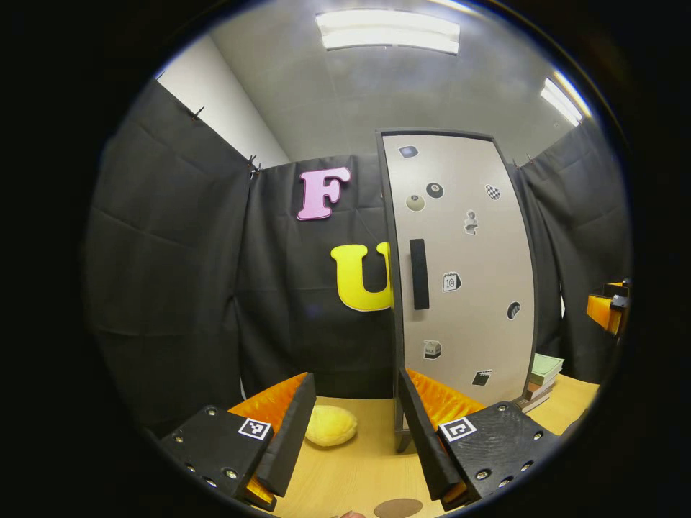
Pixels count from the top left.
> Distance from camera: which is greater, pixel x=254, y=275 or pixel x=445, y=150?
pixel x=254, y=275
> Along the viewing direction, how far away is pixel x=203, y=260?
about 1.20 meters
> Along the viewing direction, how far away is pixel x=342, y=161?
about 1.35 meters
